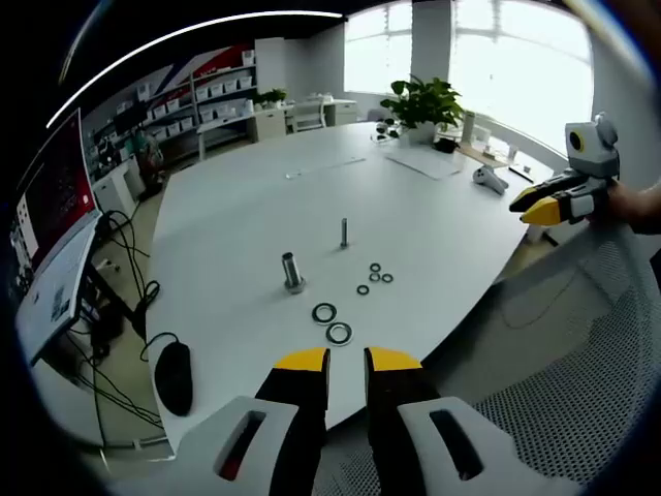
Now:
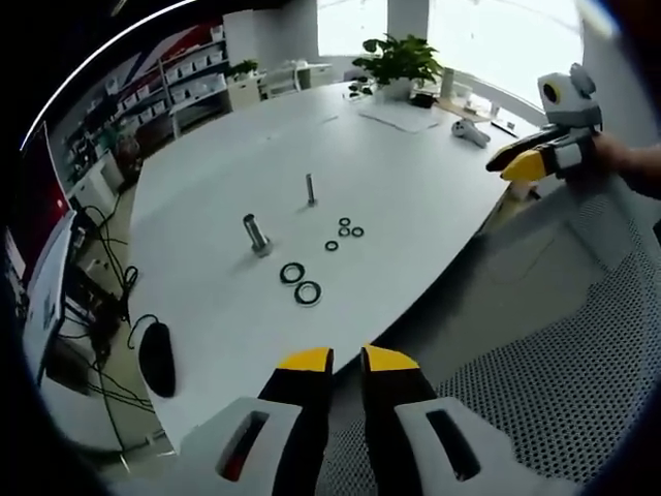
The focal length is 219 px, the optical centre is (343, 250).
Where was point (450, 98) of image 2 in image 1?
[471, 142]
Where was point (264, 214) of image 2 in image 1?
[299, 251]
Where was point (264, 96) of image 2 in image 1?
[290, 128]
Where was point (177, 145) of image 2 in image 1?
[204, 167]
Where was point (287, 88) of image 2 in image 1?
[313, 122]
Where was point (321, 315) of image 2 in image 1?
[351, 356]
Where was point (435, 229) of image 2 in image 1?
[458, 278]
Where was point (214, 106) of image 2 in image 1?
[240, 131]
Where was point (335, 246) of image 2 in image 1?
[366, 290]
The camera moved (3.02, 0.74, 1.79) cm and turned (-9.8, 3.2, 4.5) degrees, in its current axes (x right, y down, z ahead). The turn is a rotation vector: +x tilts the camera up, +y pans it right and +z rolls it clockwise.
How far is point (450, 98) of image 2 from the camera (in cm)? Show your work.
Same point in image 1: (471, 142)
Lens distortion: too large to triangulate
Depth by eye: about 91.5 cm
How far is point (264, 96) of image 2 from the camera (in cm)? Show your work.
Same point in image 1: (290, 128)
Lens distortion: too large to triangulate
Depth by eye: about 264.1 cm
